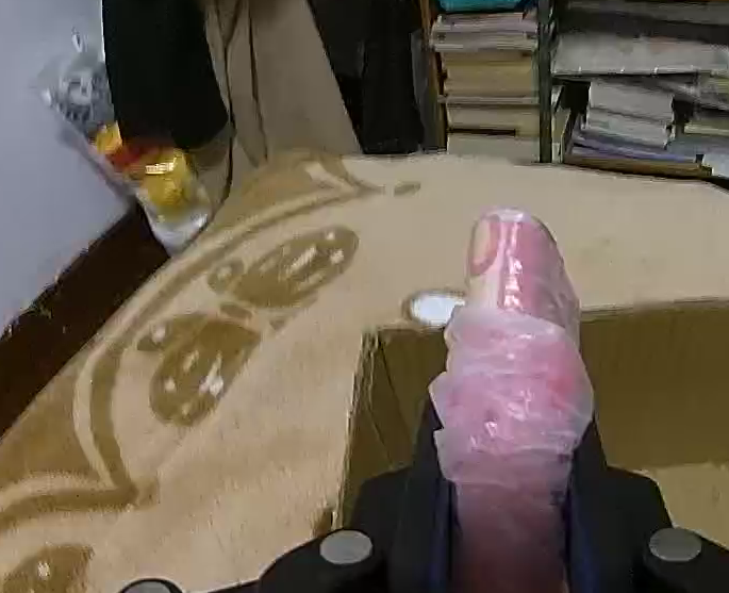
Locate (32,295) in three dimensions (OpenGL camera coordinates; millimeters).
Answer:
(-644, -7, -1147)

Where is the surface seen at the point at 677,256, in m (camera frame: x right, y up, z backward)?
(0.204, 0.025, -0.395)

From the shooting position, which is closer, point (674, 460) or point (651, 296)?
point (674, 460)

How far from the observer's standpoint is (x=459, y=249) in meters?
0.446

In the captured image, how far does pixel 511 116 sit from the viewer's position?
104.5 centimetres

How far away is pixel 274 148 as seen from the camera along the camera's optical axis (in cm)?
116.5

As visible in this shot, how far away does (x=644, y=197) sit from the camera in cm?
44.8

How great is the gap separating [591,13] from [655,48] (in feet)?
0.406

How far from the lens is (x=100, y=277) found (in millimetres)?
1268

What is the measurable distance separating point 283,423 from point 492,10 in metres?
0.834

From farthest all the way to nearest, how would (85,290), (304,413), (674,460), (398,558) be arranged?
(85,290), (304,413), (674,460), (398,558)

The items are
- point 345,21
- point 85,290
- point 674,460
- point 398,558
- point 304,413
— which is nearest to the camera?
point 398,558

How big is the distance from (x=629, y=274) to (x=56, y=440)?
0.387 m

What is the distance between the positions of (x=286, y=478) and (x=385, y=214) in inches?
9.59

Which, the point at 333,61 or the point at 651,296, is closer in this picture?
the point at 651,296

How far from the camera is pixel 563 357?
0.326 ft

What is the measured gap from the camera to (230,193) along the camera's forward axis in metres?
1.178

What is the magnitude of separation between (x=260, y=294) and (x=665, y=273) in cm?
27.4

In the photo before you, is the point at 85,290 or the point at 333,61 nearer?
the point at 333,61

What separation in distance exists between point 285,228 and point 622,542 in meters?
0.466

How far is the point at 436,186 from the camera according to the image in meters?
0.516

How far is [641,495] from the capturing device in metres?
0.084

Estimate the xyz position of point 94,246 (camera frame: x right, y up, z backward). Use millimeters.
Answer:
(-551, 91, -1246)
